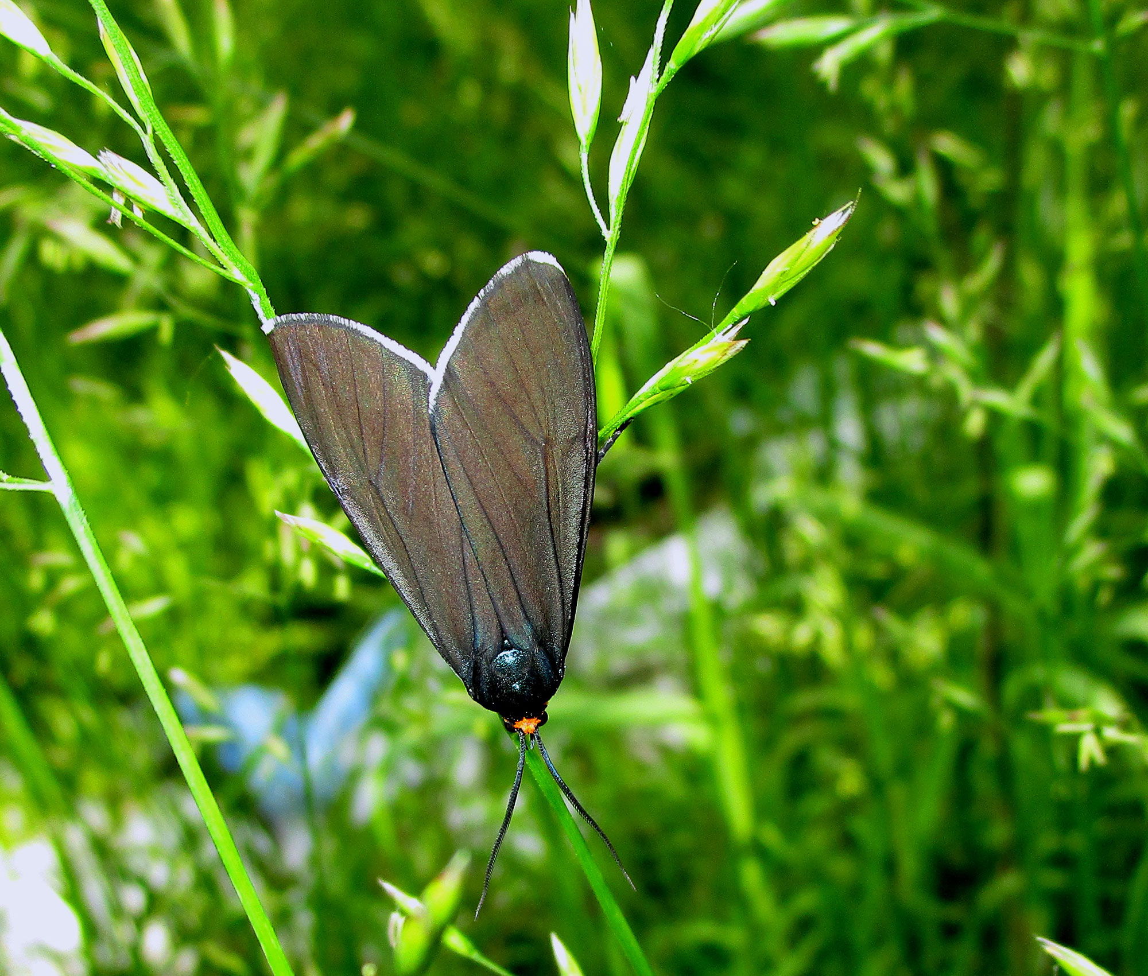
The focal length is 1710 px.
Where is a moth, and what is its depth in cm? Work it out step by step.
Location: (468, 481)
Edges: (454, 330), (624, 871)
Span in pixels = sqrt((624 - 454)**2 + (871 - 330)**2) = 567 px
Actual span ~ 2.9 cm
Distance = focal length * actual span / span in pixels = 1710 * 2.9 / 567 = 8.7 cm
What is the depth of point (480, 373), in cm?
8.5
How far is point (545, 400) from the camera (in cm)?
8.5
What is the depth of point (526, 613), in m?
0.088
